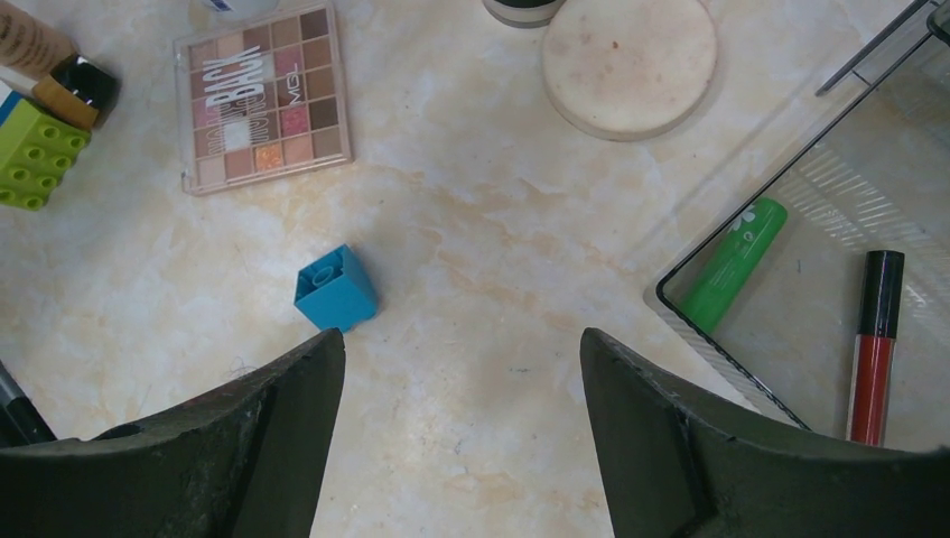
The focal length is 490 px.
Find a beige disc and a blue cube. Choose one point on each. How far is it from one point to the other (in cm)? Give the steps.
Beige disc: pixel (627, 62), depth ~ 24.7 cm
Blue cube: pixel (337, 291), depth ~ 24.4 cm
Difference across the image ~ 18.9 cm
Depth difference = 24.7 - 24.4 = 0.3 cm
Distance = sqrt(difference across the image**2 + depth difference**2) = sqrt(18.9**2 + 0.3**2) = 18.9 cm
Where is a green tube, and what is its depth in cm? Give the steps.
Position in the image: (734, 263)
Opposite edges: (694, 322), (774, 200)
Apparent span = sqrt((774 - 694)**2 + (322 - 200)**2) = 146 px
Actual span ~ 6.6 cm
Distance from the camera = focal length * actual span / apparent span = 490 * 6.6 / 146 = 22.2 cm
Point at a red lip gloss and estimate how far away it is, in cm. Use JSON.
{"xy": [875, 342], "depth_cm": 20.9}
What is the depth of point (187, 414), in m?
0.082
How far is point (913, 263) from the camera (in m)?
0.225
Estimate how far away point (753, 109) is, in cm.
24.6
